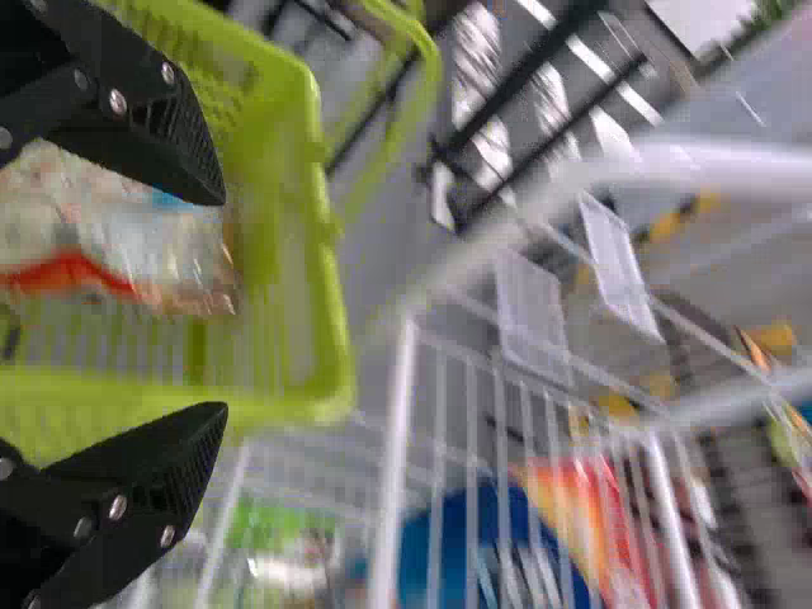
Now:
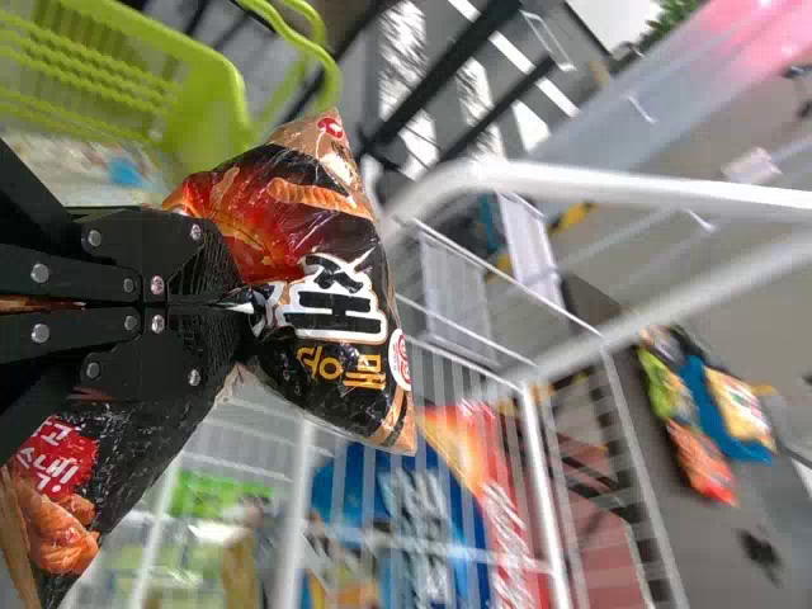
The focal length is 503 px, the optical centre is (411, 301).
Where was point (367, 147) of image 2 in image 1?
[439, 154]
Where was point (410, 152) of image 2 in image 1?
[483, 160]
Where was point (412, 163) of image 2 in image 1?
[486, 171]
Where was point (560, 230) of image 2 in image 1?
[648, 242]
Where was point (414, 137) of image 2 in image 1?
[487, 144]
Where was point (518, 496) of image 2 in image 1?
[655, 589]
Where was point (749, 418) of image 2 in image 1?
out of view
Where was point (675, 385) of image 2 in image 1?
[800, 426]
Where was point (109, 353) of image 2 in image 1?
on the gripper
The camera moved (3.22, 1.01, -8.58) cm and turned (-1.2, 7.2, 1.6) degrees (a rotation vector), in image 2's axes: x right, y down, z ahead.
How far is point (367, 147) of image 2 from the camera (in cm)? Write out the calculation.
Same point in image 1: (439, 154)
Lens distortion: small
Without the rotation = (439, 154) rotated by (1.2, -7.2, -1.6) degrees = (371, 142)
Parallax in y = 142 - 147 = -5 px, too small to triangulate
Depth by eye: about 222.6 cm
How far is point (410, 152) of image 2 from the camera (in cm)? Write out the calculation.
Same point in image 1: (483, 160)
Lens distortion: small
Without the rotation = (483, 160) rotated by (1.2, -7.2, -1.6) degrees = (415, 149)
Parallax in x = 415 - 410 = 5 px, too small to triangulate
Depth by eye: about 254.5 cm
